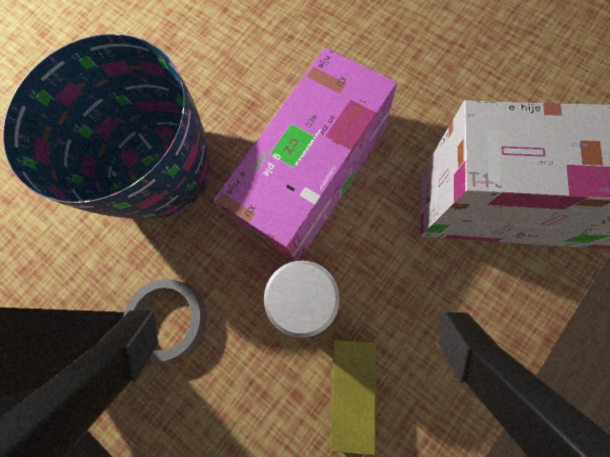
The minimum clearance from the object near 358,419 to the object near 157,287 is 16 centimetres.
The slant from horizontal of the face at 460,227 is 90 degrees.
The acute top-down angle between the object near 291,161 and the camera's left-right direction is 57 degrees.
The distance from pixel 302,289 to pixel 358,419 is 16 centimetres.
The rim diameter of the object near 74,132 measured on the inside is 19 centimetres.
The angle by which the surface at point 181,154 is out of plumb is 4 degrees.
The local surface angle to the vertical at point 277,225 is 90 degrees.
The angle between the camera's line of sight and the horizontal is 75 degrees.
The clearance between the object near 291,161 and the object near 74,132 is 5 centimetres.
